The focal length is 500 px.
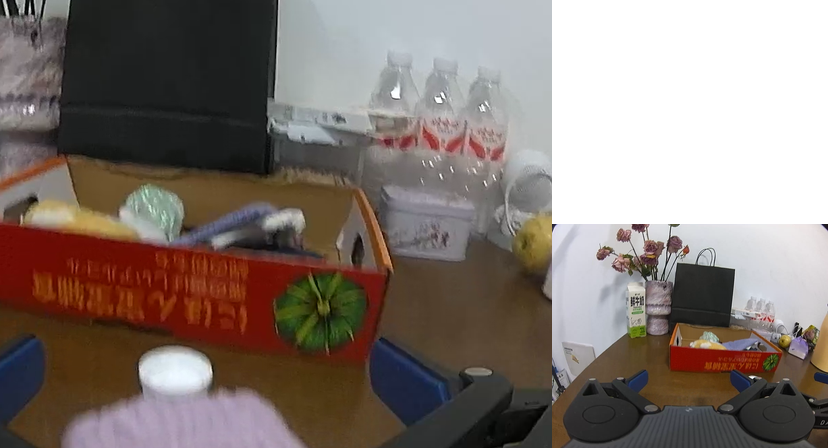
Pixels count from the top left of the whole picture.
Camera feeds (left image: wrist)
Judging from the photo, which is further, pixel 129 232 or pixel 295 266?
pixel 129 232

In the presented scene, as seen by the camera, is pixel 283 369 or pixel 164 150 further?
pixel 164 150

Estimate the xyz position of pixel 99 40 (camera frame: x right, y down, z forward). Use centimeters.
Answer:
(-20.5, -21.9, 53.8)

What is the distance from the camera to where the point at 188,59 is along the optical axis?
53.6 cm

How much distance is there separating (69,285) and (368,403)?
0.693 feet

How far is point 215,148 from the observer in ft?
1.83

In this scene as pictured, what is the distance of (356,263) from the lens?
42.8 centimetres

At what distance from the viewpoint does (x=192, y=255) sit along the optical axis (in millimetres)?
307

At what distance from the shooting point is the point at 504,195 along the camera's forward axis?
0.61 m

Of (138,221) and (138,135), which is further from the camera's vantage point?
(138,135)

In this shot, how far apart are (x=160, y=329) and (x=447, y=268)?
1.082ft

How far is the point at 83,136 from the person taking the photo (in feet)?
1.86

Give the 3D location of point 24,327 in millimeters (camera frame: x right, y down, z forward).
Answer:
(-173, 73, 312)

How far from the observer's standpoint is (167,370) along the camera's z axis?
0.27 m

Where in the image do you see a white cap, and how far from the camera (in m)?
(176,372), 0.268 m

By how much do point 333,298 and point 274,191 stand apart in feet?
0.76

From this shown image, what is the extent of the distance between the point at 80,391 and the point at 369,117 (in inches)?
15.19

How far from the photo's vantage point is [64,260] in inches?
12.42
